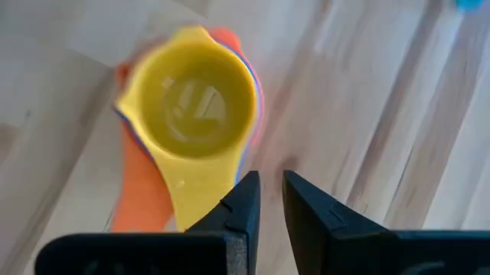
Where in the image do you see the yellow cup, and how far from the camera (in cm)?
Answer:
(191, 114), 19.0cm
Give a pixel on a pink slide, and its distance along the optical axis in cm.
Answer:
not in frame
